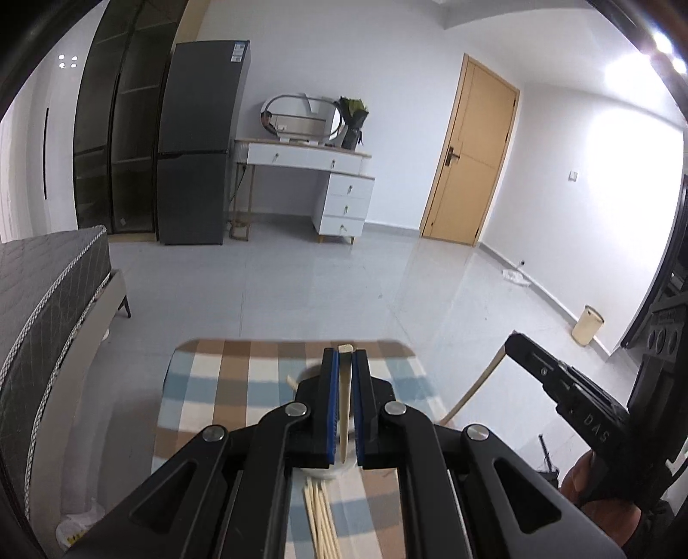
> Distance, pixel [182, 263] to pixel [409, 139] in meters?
2.11 metres
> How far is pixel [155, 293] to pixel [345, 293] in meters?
1.05 metres
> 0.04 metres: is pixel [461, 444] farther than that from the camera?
yes
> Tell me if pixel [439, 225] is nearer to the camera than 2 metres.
no
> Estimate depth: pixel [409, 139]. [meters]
2.07 metres
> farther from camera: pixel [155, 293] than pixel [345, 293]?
no
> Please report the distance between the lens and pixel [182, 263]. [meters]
1.39 metres
